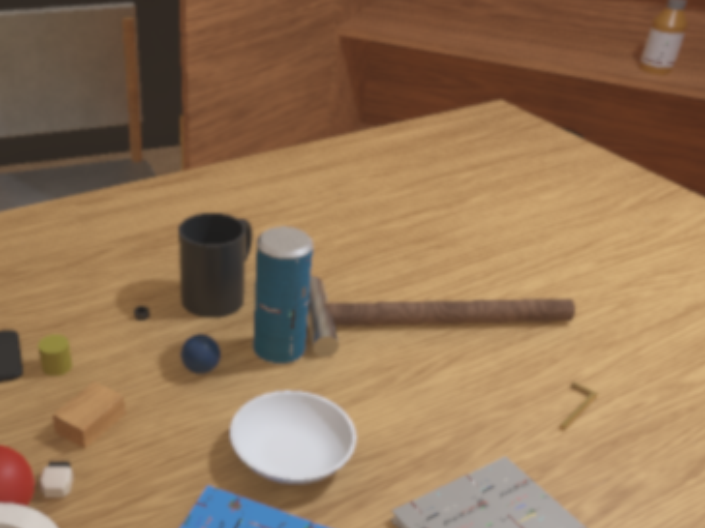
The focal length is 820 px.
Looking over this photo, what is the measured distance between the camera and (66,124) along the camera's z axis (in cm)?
198.7

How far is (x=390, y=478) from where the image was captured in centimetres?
70.2

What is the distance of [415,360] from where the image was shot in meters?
0.845

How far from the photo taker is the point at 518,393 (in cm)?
81.7

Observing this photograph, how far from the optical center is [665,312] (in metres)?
0.966

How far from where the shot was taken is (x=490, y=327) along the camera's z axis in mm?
908

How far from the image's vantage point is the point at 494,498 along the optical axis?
2.235ft

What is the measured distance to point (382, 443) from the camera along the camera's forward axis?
2.418 ft
